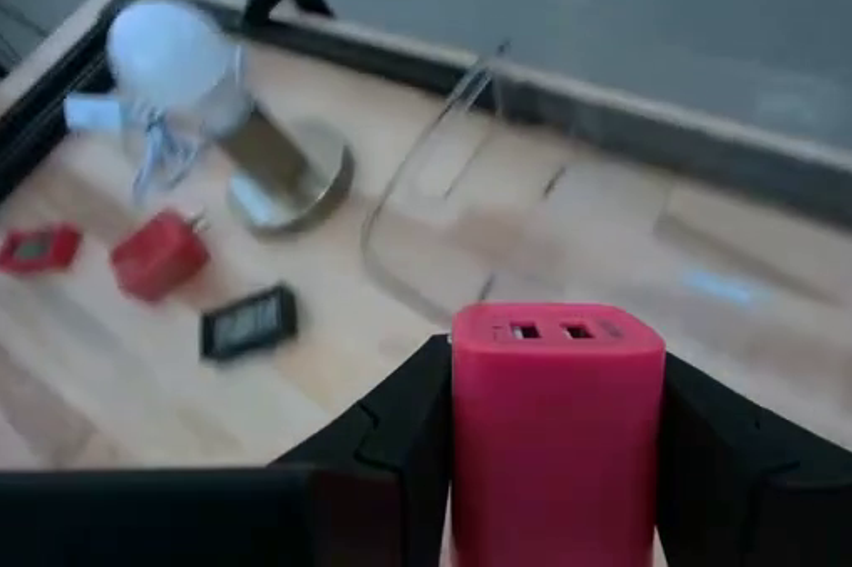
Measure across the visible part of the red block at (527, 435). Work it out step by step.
True span ~ 3.0 cm
Edges: (454, 435), (656, 435)
Span in the image = 656 - 454 = 202 px
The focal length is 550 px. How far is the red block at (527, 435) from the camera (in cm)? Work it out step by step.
Depth = focal length * true span / span in the image = 550 * 3.0 / 202 = 8.2 cm
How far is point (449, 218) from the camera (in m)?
0.358
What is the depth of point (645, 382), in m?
0.079
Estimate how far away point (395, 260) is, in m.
0.355
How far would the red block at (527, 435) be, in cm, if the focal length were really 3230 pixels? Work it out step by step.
Depth = focal length * true span / span in the image = 3230 * 3.0 / 202 = 48.0 cm
